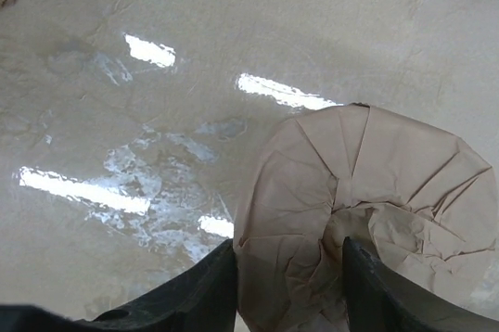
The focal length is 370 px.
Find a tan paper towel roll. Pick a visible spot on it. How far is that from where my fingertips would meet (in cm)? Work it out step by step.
Where the fingertips would meet: pixel (291, 246), depth ≈ 14.9 cm
Tan paper towel roll: pixel (398, 187), depth ≈ 13.1 cm
Forward = object depth - fingertip depth = 13.1 - 14.9 = -1.8 cm
Right of the fingertips ≈ 3.9 cm
Down from the fingertips ≈ -2.3 cm
Straight-line distance = √(forward² + right² + down²) = √((-1.8)² + 3.9² + (-2.3)²) = 4.9 cm
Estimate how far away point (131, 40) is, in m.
0.212
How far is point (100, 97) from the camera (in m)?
0.217
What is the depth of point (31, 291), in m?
0.240
